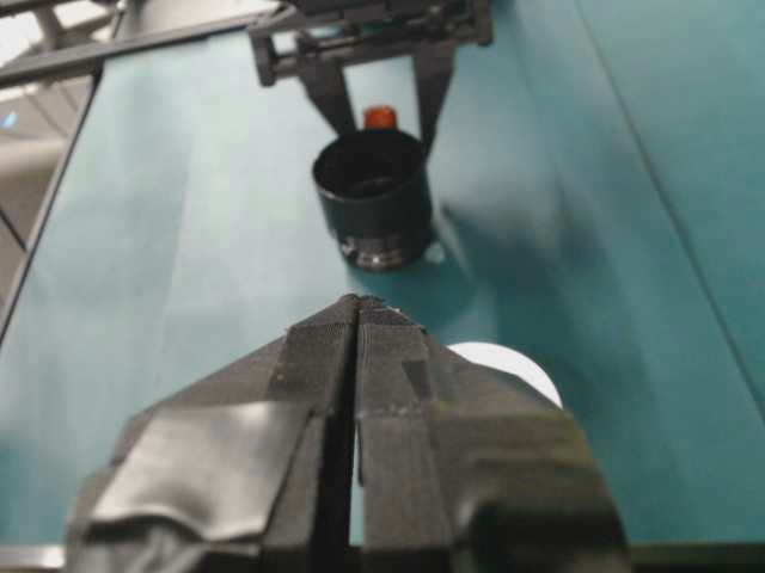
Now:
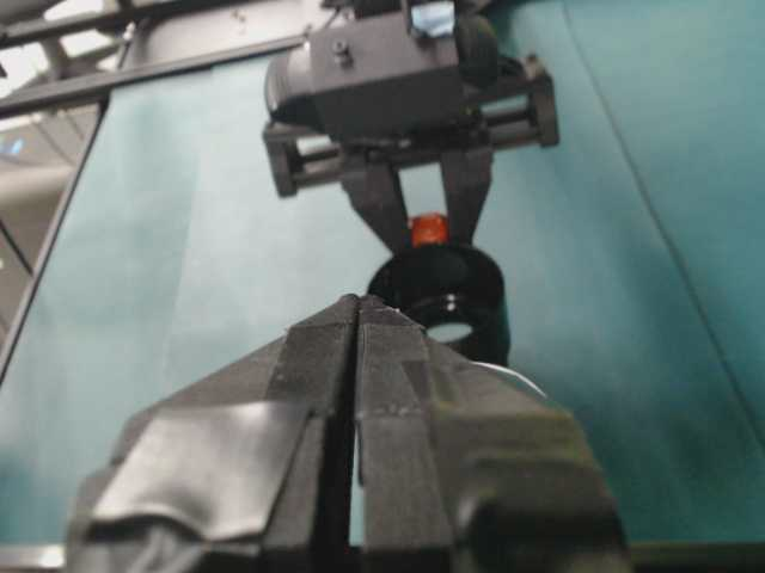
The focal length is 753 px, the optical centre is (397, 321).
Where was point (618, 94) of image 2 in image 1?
[624, 61]
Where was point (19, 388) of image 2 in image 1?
[14, 367]
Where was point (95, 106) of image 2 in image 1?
[88, 78]
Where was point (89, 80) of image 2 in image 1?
[82, 50]
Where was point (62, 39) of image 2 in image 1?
[56, 9]
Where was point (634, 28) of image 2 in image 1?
out of view
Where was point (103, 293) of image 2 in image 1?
[98, 269]
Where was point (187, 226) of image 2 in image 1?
[182, 200]
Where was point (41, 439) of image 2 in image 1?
[36, 419]
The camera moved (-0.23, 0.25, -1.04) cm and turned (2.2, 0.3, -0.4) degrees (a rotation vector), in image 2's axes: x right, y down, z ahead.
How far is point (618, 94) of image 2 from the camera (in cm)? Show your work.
Match in image 1: (624, 61)
Lens distortion: small
With the camera's turn undone = (624, 61) rotated by (-2.2, -0.3, 0.4) degrees = (619, 95)
Disparity in x = 619 − 618 = 1 px, too small to triangulate
Estimated depth ≈ 60.6 cm
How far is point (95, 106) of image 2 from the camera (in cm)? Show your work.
Match in image 1: (88, 78)
Lens distortion: small
With the camera's turn undone = (88, 78) rotated by (-2.2, -0.3, 0.4) degrees = (89, 107)
Disparity in x = 89 − 95 = -6 px, too small to triangulate
Estimated depth ≈ 77.9 cm
